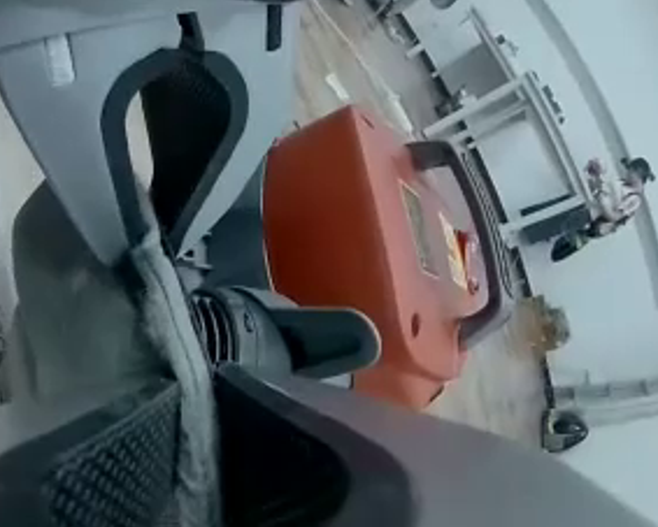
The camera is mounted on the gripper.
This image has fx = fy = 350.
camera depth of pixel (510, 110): 321 centimetres.
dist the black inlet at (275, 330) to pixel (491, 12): 461 centimetres.
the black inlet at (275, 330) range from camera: 16 centimetres.
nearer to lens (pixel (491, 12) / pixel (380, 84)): Pixel (380, 84).
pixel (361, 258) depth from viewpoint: 19 centimetres.
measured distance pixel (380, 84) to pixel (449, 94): 254 centimetres.
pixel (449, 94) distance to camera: 398 centimetres.
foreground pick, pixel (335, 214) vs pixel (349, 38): Pixel (335, 214).
